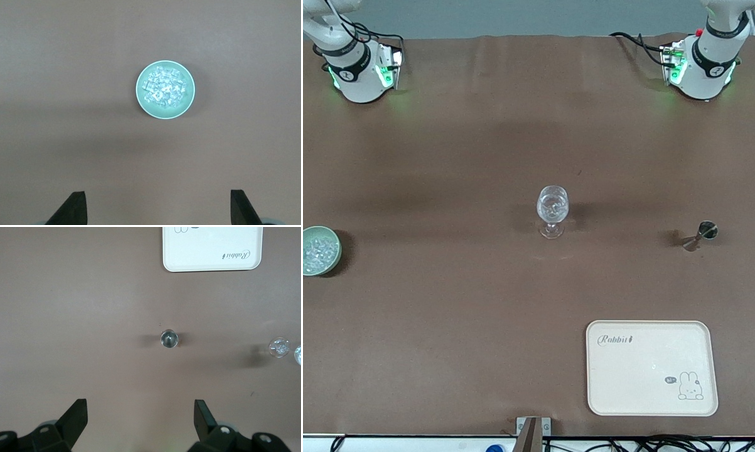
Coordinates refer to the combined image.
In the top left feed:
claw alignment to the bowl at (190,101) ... 51 mm to the right, 21 mm up
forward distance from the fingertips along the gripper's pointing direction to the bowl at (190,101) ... 416 mm
